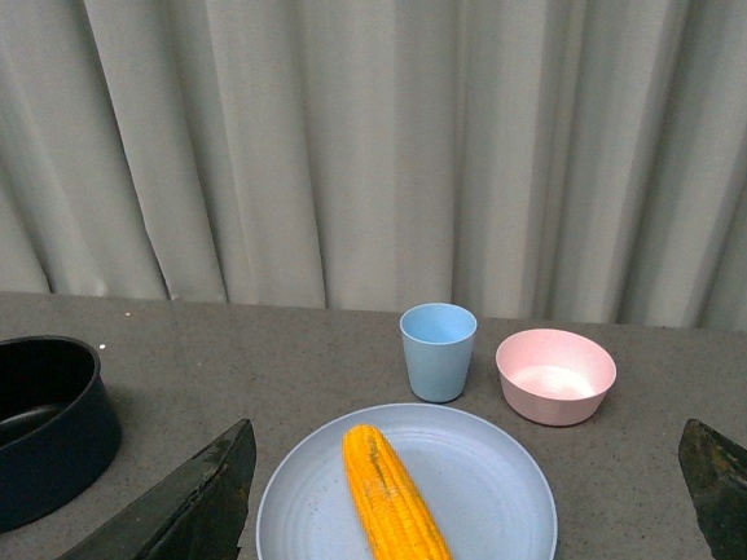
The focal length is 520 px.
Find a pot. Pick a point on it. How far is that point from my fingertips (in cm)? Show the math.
Where the fingertips would meet: at (455, 432), depth ≈ 10.0 cm
Pot: at (45, 428), depth ≈ 39.4 cm
Ahead = object depth − fingertip depth = 39.4 − 10.0 = 29.4 cm
Right of the fingertips ≈ -29.3 cm
Down from the fingertips ≈ 6.4 cm
Total distance = √(ahead² + right² + down²) = √(29.4² + (-29.3)² + 6.4²) = 42.0 cm
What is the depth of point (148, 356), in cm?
61.7
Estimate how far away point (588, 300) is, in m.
0.679
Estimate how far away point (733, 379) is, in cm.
56.9
